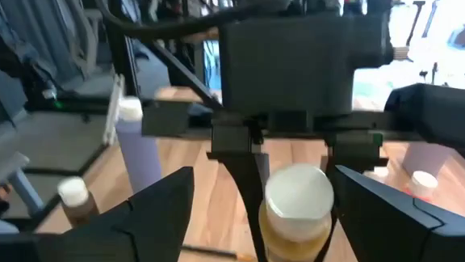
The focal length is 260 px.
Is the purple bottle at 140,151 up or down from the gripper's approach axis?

down

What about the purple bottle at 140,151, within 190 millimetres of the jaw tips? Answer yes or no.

no

